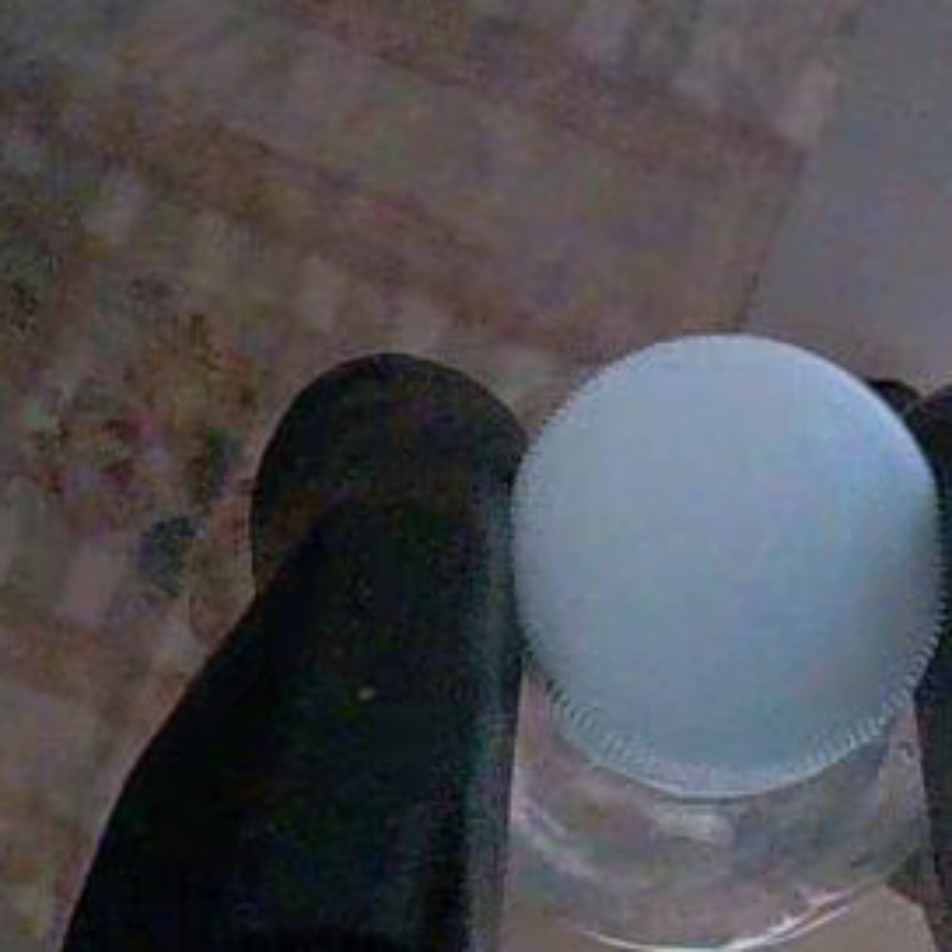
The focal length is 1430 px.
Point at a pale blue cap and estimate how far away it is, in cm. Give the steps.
Pixel: (726, 565)
Opposite edges: (728, 337), (728, 796)
Size in pixels = 796 - 337 = 459 px
Actual size ≈ 2.9 cm
Distance from the camera = focal length * actual size / size in pixels = 1430 * 2.9 / 459 = 9.0 cm
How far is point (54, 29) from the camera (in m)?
0.703
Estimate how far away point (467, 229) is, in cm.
69.7
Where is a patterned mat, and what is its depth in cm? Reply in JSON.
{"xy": [285, 236], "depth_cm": 70.3}
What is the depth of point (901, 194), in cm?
67.9
